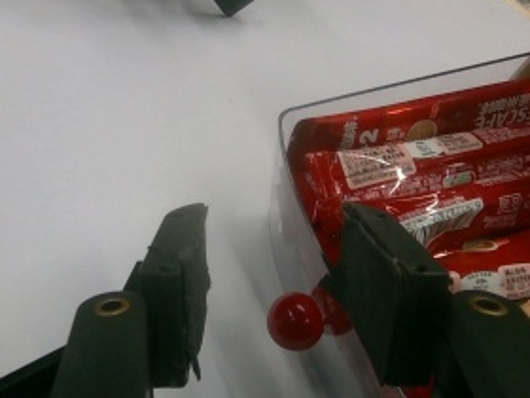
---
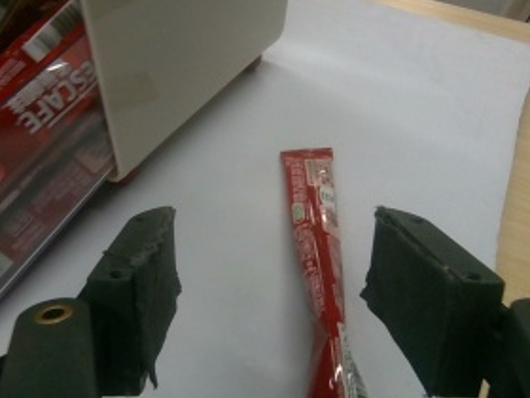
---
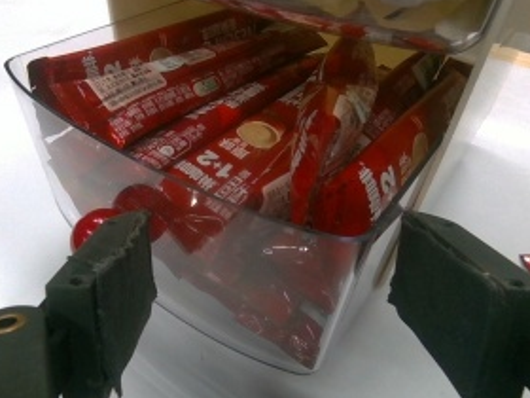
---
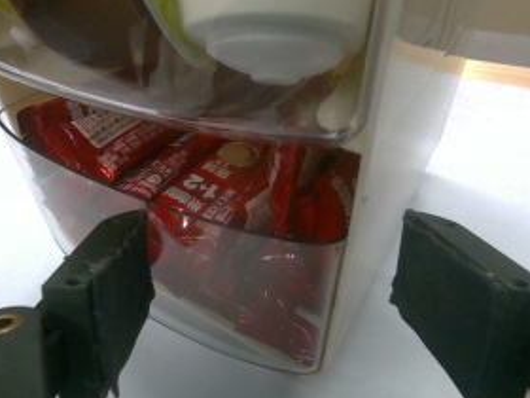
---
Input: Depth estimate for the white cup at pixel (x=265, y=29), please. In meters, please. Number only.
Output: 0.068
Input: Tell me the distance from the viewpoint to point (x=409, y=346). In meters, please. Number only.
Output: 0.158
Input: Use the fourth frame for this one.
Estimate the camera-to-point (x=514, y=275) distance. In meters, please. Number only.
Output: 0.071
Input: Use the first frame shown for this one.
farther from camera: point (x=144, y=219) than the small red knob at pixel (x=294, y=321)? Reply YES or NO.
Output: YES
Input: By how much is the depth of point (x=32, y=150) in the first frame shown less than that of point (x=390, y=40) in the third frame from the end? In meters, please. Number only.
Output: 0.141
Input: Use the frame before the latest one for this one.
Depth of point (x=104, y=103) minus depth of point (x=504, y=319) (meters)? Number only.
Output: 0.058
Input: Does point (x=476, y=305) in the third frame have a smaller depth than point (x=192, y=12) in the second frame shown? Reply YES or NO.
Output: YES
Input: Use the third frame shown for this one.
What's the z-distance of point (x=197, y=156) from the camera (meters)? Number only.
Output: 0.130
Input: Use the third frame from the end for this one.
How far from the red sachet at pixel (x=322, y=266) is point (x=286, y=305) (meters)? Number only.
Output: 0.022
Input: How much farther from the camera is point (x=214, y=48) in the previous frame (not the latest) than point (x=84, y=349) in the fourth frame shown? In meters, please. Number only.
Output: 0.108
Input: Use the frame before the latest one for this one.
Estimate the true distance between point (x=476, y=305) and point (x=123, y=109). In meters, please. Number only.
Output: 0.110
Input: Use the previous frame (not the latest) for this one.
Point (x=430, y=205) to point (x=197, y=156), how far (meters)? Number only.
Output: 0.132
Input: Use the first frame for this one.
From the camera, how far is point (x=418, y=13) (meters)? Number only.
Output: 0.374
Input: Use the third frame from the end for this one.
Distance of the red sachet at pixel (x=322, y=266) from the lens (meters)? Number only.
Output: 0.155
